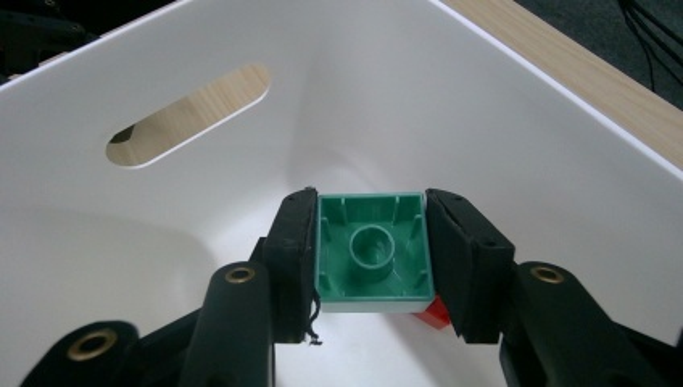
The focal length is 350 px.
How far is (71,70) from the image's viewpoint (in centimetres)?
12.1

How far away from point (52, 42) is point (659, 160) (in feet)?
1.075

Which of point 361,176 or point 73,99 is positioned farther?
point 361,176

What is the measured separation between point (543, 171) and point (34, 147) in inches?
7.42

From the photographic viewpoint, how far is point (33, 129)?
0.127 m

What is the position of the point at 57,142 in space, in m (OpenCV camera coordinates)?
(-0.111, -0.020, 0.136)

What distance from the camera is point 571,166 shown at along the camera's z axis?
114 mm

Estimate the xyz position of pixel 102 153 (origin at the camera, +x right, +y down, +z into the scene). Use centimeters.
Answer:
(-10.3, -1.7, 15.1)

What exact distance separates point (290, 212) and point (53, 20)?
0.871 feet

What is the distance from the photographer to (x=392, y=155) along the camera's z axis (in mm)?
210

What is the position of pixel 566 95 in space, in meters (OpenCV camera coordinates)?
(0.066, -0.029, 0.102)

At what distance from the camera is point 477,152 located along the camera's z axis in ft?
0.486

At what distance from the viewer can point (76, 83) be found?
12.5cm

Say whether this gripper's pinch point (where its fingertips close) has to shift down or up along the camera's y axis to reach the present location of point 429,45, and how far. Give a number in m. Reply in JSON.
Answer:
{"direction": "up", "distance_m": 0.064}

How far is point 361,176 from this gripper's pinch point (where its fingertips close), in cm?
13.8

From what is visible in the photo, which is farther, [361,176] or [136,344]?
[361,176]

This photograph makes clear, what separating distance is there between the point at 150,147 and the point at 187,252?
107 mm

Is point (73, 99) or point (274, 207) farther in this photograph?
point (274, 207)

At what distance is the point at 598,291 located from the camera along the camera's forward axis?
13.3 centimetres

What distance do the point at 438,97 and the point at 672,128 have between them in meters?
0.248

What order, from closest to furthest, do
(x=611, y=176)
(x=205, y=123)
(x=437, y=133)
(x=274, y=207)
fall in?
(x=611, y=176) < (x=437, y=133) < (x=274, y=207) < (x=205, y=123)

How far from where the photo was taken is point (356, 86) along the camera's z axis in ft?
0.612

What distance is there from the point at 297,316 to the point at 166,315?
0.170m

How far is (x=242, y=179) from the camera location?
0.222 m

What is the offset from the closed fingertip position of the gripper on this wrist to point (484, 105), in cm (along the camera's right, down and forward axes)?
(4.5, -3.9, 1.8)

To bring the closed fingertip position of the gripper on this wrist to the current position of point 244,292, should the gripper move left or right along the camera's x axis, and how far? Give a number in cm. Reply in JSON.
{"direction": "left", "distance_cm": 2.6}

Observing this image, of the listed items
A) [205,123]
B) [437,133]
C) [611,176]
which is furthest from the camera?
[205,123]
